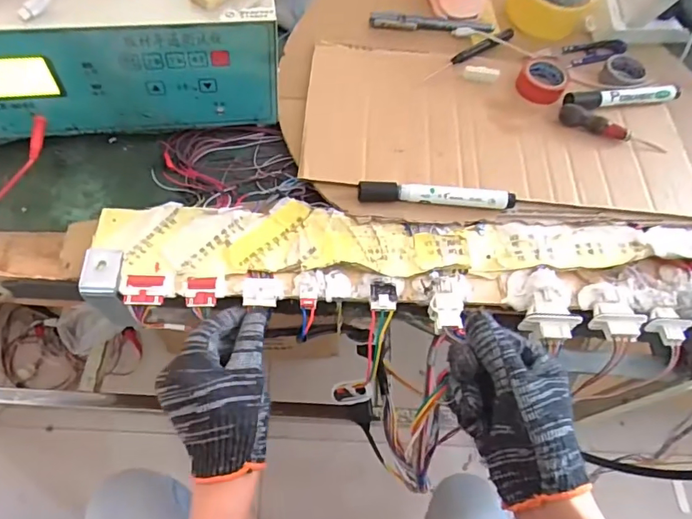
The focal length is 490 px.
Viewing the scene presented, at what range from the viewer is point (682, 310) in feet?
1.41

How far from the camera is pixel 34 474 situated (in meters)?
0.99

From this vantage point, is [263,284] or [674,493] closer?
[263,284]

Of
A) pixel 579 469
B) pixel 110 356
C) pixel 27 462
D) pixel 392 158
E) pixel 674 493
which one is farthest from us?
pixel 674 493

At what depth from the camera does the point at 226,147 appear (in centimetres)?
49.2

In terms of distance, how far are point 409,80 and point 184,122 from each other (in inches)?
9.51

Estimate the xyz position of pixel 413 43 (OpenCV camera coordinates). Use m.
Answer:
(0.076, -0.247, 0.567)

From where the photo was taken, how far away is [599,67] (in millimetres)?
558

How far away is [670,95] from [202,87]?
484 mm

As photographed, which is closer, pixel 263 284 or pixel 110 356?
pixel 263 284

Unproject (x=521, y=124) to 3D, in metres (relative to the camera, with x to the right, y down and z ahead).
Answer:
(0.179, -0.139, 0.516)

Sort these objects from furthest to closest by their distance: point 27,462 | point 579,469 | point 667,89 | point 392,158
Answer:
1. point 27,462
2. point 667,89
3. point 392,158
4. point 579,469

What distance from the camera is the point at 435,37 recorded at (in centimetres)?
57.3

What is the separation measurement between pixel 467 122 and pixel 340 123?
0.13m

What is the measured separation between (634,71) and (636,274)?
25.7cm

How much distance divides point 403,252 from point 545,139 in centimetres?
20.6

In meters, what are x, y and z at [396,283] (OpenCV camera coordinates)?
(0.042, 0.020, 0.419)

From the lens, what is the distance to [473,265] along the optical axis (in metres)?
0.43

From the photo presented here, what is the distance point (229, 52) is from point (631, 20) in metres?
0.46

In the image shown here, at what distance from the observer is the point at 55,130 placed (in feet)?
1.50

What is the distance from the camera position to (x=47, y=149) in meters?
0.47

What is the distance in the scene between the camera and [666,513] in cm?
115.9

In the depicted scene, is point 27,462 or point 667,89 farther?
point 27,462
